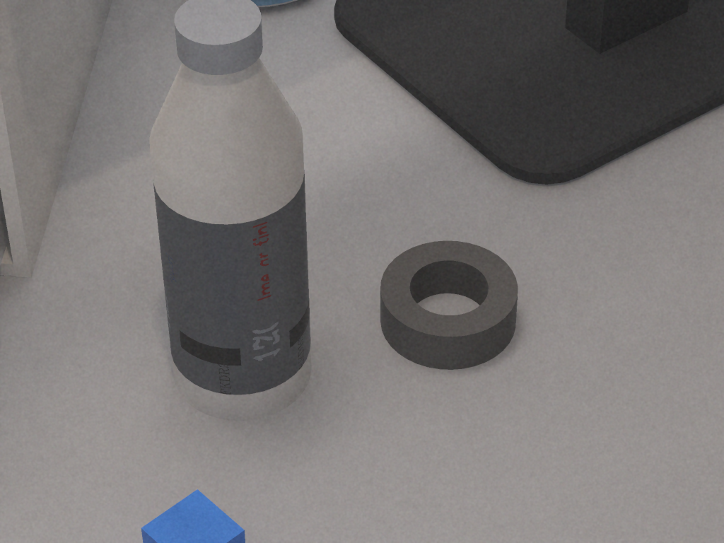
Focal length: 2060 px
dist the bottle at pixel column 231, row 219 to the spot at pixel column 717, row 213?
About 257 mm
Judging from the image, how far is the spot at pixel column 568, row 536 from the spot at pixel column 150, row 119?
About 300 mm
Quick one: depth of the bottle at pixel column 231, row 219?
About 739 mm
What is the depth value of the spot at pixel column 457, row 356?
About 827 mm
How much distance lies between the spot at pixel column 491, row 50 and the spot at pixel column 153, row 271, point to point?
About 203 mm
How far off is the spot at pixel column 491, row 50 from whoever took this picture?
About 966 mm
